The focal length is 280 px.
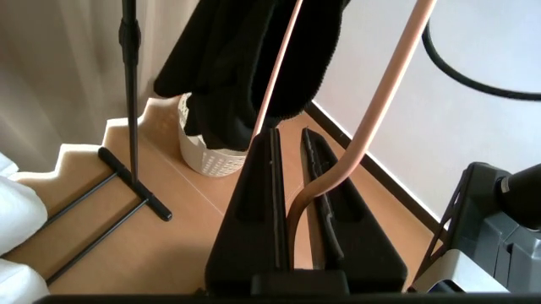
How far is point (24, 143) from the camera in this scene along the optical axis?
2.630ft

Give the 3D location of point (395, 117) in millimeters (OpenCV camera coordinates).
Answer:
(611, -165, 1296)

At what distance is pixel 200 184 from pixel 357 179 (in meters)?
0.852

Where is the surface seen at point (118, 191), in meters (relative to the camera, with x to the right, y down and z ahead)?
(-0.578, 0.153, 1.076)

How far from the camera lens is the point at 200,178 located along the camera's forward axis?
1246 millimetres

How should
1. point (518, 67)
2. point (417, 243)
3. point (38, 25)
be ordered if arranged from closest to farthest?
point (38, 25) < point (518, 67) < point (417, 243)

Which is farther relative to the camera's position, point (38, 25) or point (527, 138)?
point (527, 138)

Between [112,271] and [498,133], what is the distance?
1527mm

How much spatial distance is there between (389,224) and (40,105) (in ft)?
5.056

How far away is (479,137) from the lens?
109.7 centimetres

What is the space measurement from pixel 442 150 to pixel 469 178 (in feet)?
2.940

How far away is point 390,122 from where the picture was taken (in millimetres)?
1324

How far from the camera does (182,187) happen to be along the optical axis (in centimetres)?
119.6

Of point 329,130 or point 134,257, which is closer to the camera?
point 134,257

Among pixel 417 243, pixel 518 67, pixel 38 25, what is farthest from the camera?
pixel 417 243

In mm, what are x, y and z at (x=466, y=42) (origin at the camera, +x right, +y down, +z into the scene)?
(713, -392, 966)

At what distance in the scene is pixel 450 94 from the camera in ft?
3.563

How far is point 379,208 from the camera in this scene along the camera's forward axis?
1468 mm

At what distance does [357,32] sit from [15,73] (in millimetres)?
1197

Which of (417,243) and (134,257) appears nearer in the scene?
(134,257)

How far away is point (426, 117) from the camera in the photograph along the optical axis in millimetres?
1198

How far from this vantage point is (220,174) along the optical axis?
1.218 m

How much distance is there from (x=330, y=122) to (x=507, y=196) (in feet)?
3.944
